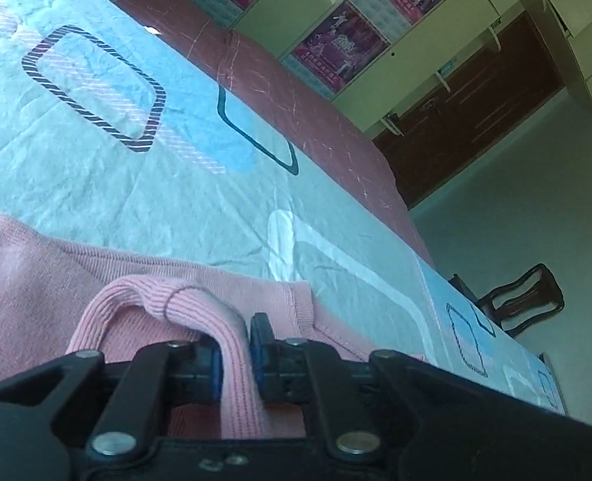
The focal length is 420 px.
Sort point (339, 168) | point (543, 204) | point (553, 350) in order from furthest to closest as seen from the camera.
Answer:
point (543, 204) → point (553, 350) → point (339, 168)

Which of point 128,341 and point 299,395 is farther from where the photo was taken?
point 128,341

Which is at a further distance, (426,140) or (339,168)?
(426,140)

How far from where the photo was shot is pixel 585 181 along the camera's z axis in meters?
2.576

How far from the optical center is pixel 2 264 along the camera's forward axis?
12.3 centimetres

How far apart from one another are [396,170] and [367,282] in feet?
10.690

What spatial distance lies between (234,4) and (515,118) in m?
2.548

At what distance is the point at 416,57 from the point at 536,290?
1743 millimetres

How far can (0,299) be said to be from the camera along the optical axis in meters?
0.116

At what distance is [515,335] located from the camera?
2.495 m

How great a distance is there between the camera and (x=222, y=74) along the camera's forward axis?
4.122 feet

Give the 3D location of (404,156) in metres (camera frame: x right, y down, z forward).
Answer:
(0.938, -0.699, 3.392)

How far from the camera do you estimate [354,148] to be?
176.0cm

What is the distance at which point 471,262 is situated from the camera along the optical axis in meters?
3.108

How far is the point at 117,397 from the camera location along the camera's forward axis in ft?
0.232

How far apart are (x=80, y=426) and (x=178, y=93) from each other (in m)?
0.308

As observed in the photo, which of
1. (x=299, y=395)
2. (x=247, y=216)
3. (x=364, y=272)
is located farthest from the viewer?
(x=364, y=272)

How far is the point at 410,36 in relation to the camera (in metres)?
2.285

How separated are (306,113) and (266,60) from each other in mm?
317

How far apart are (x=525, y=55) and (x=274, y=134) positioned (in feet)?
10.810

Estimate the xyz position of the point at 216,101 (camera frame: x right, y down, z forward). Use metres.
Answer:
(-0.073, -0.131, 0.368)

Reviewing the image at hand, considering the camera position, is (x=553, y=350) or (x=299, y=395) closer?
(x=299, y=395)

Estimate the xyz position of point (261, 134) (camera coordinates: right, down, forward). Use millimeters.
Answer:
(-33, -106, 405)
